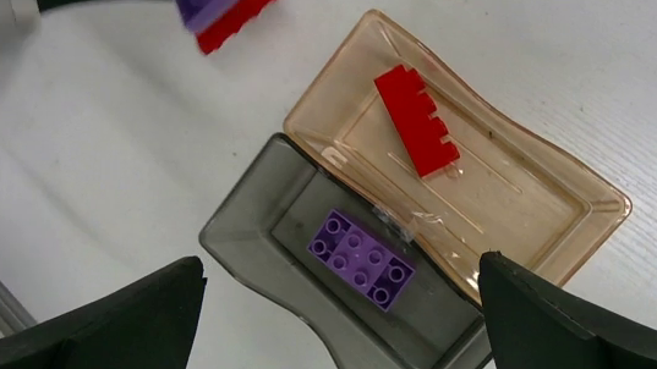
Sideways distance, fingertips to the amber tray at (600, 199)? right: 12.7cm
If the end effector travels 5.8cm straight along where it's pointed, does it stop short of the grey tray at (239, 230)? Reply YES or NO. YES
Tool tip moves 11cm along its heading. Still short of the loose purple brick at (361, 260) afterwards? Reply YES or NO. NO
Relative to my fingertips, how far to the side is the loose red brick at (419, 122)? right: 4.0cm
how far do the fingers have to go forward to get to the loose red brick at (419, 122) roughly 12.6cm
